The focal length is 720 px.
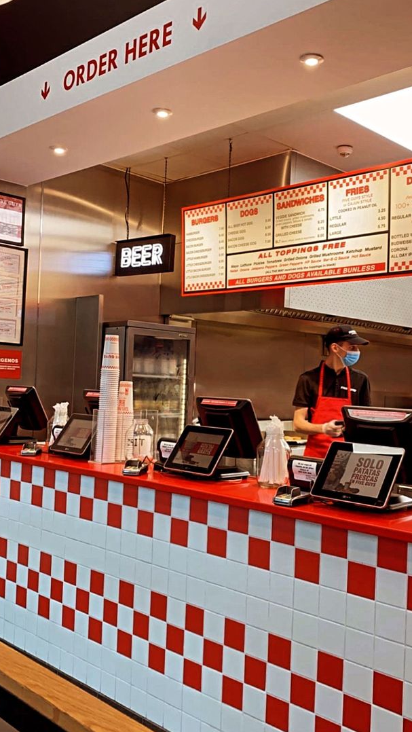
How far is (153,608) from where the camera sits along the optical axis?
7.45 feet

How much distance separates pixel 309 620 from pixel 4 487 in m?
1.64

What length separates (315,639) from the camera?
5.93 feet

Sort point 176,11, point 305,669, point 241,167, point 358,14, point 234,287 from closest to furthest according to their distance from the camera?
point 305,669 < point 358,14 < point 176,11 < point 234,287 < point 241,167

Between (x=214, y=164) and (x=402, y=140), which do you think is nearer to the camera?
(x=402, y=140)

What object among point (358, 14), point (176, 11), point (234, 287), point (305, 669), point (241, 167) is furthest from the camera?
point (241, 167)

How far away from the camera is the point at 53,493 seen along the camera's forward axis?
9.00 ft

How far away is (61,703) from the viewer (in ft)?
6.33

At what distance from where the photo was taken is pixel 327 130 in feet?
14.7

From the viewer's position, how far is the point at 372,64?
2862 mm

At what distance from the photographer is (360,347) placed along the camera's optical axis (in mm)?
6904

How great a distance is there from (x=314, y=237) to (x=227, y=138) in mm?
1265

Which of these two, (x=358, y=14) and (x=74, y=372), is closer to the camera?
(x=358, y=14)

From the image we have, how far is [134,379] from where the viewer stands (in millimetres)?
5399

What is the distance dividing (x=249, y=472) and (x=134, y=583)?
55cm

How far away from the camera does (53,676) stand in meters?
2.10

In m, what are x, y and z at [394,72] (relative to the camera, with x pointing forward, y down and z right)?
(3.64, -1.48, 0.95)

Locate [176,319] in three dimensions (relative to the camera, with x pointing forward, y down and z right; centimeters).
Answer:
(608, -39, -25)

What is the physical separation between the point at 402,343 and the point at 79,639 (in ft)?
17.8

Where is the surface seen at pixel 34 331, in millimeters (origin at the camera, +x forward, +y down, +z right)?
(5352, -253, -1268)

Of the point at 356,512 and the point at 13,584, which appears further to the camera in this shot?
the point at 13,584

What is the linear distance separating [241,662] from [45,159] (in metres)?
3.41

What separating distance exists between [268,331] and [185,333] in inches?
37.2
